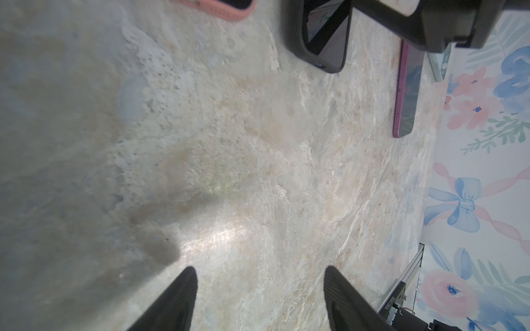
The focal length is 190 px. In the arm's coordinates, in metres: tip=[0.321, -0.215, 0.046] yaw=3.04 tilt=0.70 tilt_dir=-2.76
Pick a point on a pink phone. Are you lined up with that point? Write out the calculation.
Pink phone: pixel (232, 10)
Where the gripper would land if lowered straight down: (225, 244)
Gap right in the picture ~ 0.001 m
Gap up in the picture ~ 0.125 m
Picture right, in the arm's axes = (cos(yaw), sin(yaw)) = (cos(3.04), sin(3.04)) = (-0.995, 0.101)
Picture up, in the arm's axes = (-sin(yaw), cos(yaw)) = (-0.101, -0.995)
Move = gap right * picture right + gap up * picture up = 0.001 * (-0.995, 0.101) + 0.125 * (-0.101, -0.995) = (-0.014, -0.124) m
Target = tip + move = (0.321, -0.215) + (-0.014, -0.124) = (0.307, -0.339) m
Length of the move = sqrt((-0.014)**2 + (-0.124)**2) = 0.125 m
Lined up (within 0.02 m)? 0.125 >= 0.02, so no
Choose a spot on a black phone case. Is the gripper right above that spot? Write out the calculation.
Black phone case: pixel (297, 45)
Where the gripper would land if lowered straight down: (225, 244)
Gap right in the picture ~ 0.055 m
Gap up in the picture ~ 0.124 m
Picture right, in the arm's axes = (cos(yaw), sin(yaw)) = (cos(3.04), sin(3.04)) = (-0.995, 0.101)
Picture up, in the arm's axes = (-sin(yaw), cos(yaw)) = (-0.101, -0.995)
Move = gap right * picture right + gap up * picture up = 0.055 * (-0.995, 0.101) + 0.124 * (-0.101, -0.995) = (-0.067, -0.118) m
Target = tip + move = (0.321, -0.215) + (-0.067, -0.118) = (0.254, -0.333) m
Length of the move = sqrt((-0.067)**2 + (-0.118)**2) = 0.136 m
Lined up (within 0.02 m)? 0.136 >= 0.02, so no
